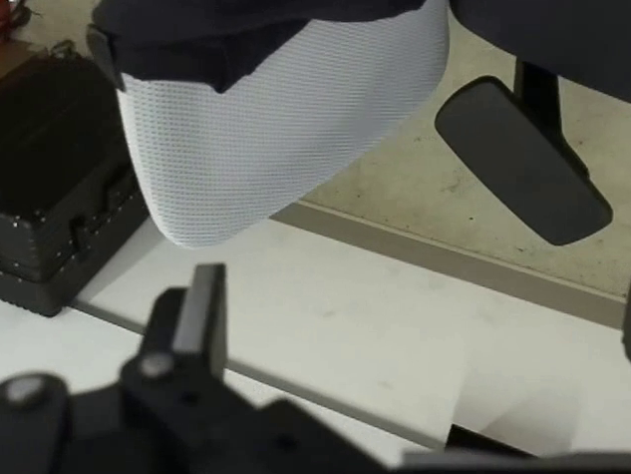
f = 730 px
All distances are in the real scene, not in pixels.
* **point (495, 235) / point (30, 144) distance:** 103.7cm
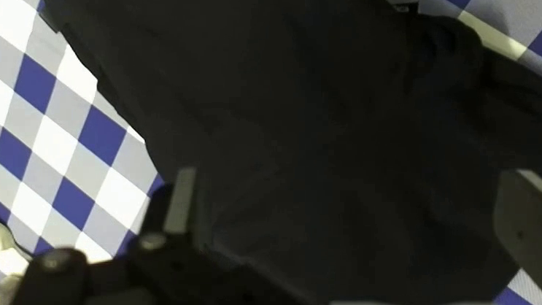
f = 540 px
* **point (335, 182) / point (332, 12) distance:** 10.9cm
